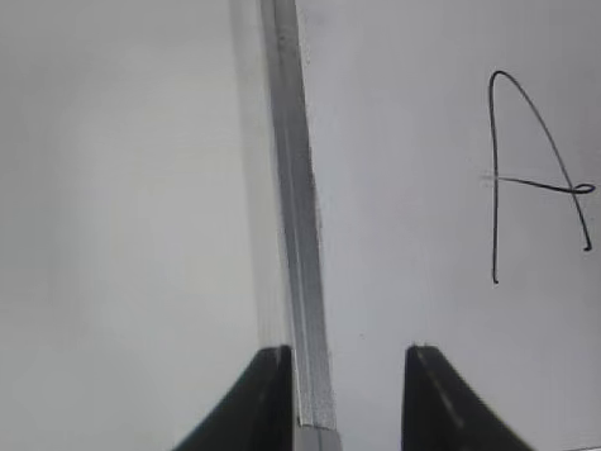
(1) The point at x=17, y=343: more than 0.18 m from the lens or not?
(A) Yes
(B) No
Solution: A
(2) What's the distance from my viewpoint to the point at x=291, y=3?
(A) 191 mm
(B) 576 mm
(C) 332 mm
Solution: C
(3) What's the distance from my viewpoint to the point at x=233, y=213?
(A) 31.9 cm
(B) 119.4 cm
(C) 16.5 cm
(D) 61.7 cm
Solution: A
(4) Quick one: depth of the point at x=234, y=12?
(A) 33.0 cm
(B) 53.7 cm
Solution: A
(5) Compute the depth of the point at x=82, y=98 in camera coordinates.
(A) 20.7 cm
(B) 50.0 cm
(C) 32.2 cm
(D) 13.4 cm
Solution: C
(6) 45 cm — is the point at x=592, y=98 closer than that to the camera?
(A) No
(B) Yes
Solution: B
